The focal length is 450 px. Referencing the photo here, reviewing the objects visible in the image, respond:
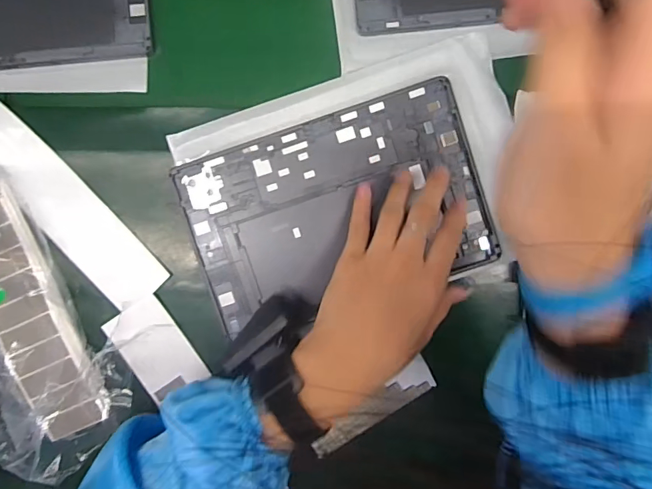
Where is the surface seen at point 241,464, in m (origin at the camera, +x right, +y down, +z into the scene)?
(-0.055, 0.142, 0.282)

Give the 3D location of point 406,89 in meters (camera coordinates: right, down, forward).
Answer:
(0.069, -0.135, 0.396)

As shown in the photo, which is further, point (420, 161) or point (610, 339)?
point (420, 161)

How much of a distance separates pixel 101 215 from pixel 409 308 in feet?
0.932

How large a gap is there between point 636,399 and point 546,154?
0.452 feet

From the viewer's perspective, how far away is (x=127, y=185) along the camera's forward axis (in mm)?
380

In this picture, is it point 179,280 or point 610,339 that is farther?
point 179,280

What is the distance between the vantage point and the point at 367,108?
1.297ft

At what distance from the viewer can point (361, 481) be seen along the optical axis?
39.1 cm

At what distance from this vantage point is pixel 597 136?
6.90 inches

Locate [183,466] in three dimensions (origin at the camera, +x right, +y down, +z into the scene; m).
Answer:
(-0.092, 0.142, 0.278)

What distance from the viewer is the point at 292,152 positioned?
0.388 meters

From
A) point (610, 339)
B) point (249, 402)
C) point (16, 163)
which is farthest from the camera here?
point (16, 163)

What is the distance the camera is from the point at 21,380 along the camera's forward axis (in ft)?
1.204

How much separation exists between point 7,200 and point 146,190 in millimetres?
123

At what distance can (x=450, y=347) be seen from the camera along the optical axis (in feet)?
1.339

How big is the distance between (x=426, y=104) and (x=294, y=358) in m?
0.246

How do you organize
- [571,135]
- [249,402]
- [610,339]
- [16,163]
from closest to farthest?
[571,135], [610,339], [249,402], [16,163]

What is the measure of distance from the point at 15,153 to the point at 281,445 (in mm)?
331

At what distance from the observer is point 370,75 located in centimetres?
39.7

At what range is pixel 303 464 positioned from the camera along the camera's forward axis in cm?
38.9

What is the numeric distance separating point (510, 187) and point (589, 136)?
34 millimetres
